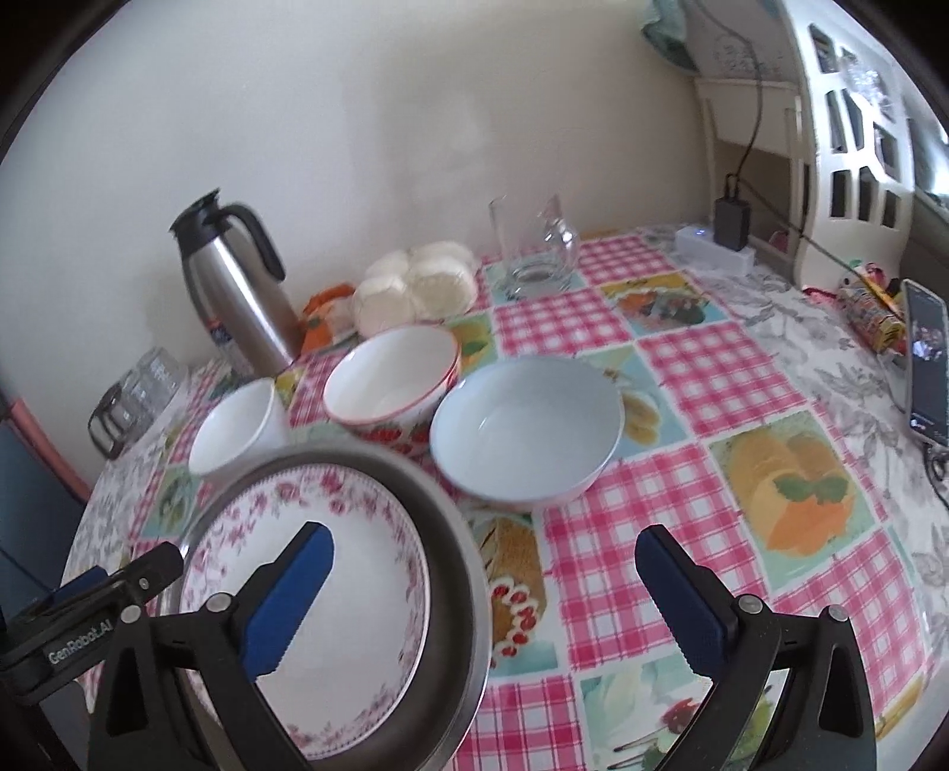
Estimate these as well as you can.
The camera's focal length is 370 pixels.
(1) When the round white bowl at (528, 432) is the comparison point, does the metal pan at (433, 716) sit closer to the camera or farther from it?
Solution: closer
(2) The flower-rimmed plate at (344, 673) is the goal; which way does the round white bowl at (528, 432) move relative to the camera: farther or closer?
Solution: closer
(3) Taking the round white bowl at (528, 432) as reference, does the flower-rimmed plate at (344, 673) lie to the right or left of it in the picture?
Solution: left
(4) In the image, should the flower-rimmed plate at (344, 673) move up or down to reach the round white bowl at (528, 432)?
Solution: up
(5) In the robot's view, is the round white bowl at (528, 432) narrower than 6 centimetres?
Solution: No.
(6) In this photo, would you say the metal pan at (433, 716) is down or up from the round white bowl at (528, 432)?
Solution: down
